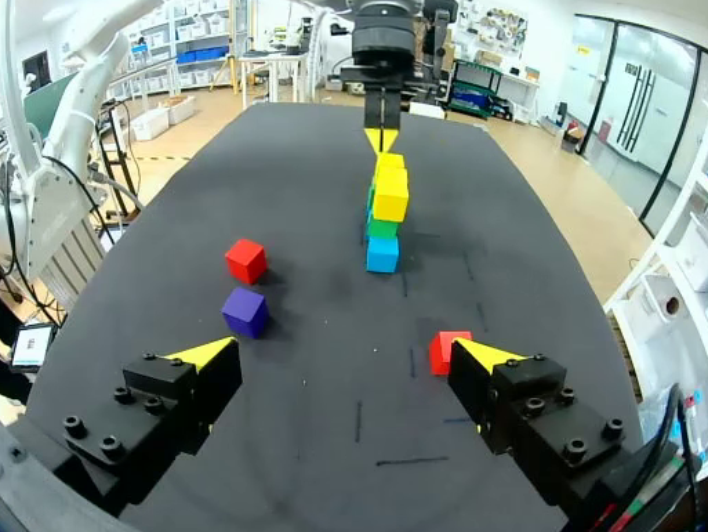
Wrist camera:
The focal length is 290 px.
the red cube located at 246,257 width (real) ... 3.8 cm
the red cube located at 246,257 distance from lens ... 27.3 cm
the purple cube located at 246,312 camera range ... 22.6 cm
